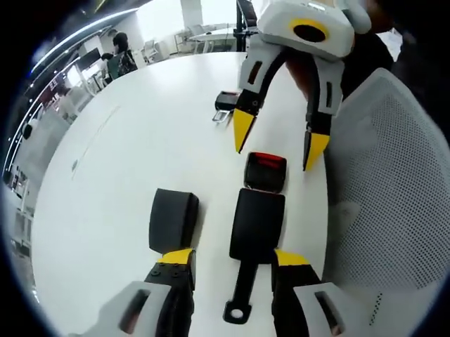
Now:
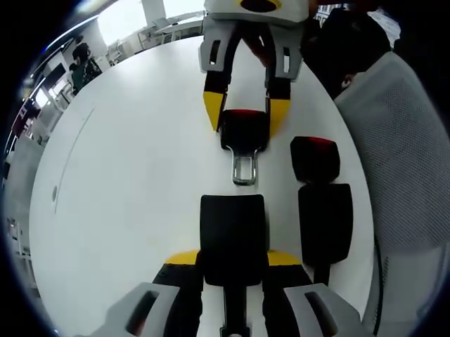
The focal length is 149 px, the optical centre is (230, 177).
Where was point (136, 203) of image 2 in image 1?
[131, 184]
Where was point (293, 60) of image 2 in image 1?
moved
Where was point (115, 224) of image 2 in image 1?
[114, 196]
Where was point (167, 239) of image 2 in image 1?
[142, 212]
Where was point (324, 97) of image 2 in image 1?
hidden
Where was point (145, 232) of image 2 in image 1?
[131, 205]
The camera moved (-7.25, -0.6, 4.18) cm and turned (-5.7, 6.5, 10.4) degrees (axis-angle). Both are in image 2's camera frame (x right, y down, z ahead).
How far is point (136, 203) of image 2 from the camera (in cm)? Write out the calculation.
In image 1: (131, 184)
Lens distortion: too large to triangulate
Estimated depth ≈ 14.1 cm
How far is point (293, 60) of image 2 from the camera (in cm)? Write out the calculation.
In image 1: it moved, so can't triangulate
Estimated depth ≈ 10.3 cm
